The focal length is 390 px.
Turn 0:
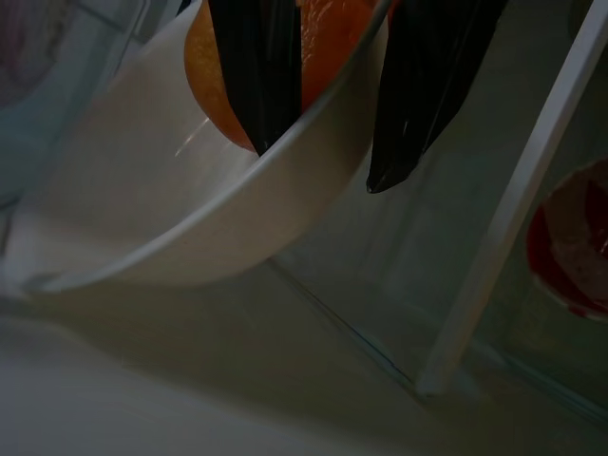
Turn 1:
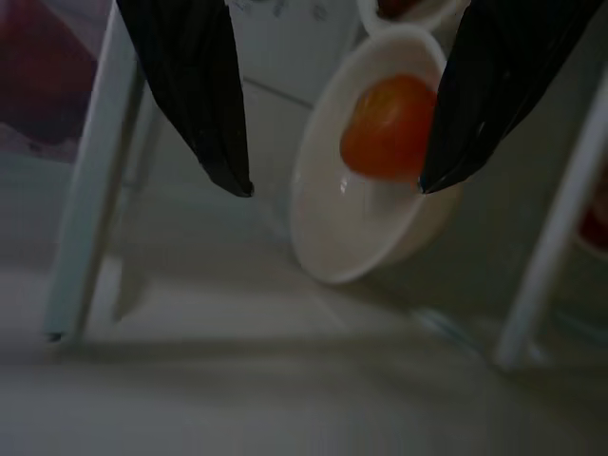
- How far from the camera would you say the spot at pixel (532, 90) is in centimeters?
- 7.2 cm.
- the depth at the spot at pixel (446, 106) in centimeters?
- 9.1 cm.
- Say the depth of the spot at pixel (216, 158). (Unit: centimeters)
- 8.6 cm.
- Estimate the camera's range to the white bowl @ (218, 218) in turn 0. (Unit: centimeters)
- 7.5 cm.
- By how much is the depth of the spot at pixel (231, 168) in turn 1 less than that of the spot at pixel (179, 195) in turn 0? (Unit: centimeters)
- 8.7 cm.
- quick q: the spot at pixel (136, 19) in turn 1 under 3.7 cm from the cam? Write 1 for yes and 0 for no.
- 0
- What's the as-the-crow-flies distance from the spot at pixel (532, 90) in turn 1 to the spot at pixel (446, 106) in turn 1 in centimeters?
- 2.1 cm.
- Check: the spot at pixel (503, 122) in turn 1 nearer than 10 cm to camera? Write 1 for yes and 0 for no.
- 1
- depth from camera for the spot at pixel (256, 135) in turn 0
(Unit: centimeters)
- 7.4 cm.
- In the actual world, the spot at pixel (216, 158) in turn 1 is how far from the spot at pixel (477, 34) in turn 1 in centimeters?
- 5.9 cm.
